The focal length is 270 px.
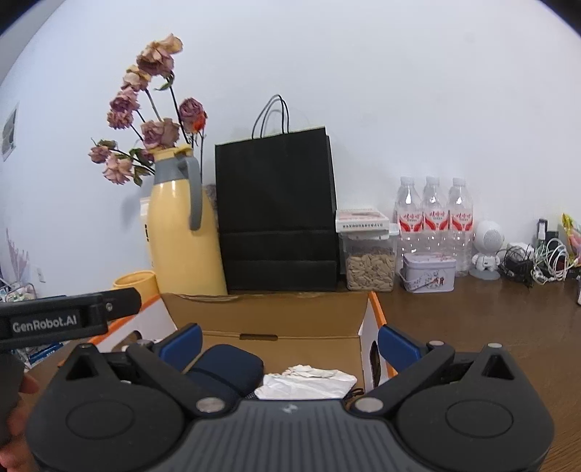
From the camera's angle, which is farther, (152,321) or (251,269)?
(251,269)

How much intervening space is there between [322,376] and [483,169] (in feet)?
1.974

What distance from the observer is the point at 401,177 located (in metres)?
0.543

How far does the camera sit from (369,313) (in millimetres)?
329

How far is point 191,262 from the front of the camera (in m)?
0.464

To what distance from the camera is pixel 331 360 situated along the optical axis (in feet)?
1.059

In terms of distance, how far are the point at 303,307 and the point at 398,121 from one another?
0.479m

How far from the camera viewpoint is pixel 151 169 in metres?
0.569

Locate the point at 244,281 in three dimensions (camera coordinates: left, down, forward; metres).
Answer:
(0.103, 0.043, 0.596)

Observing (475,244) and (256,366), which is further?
(475,244)

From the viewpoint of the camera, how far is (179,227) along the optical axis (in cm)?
44.3

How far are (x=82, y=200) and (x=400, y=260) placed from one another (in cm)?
111.9

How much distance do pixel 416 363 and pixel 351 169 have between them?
58.0cm

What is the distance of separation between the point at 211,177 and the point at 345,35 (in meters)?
0.518

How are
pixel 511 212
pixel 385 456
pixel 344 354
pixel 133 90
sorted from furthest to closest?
pixel 511 212, pixel 133 90, pixel 344 354, pixel 385 456

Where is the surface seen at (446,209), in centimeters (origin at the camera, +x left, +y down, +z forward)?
(-34.7, -11.7, 52.3)

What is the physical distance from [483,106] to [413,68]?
19.9 centimetres

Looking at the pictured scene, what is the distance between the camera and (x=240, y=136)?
2.039 ft

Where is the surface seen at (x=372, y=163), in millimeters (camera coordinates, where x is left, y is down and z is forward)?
(-187, -225, 573)

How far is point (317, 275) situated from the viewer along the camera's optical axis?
55.0 centimetres

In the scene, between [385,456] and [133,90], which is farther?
[133,90]

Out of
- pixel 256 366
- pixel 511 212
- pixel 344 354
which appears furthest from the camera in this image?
pixel 511 212

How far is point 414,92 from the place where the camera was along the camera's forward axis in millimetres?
496
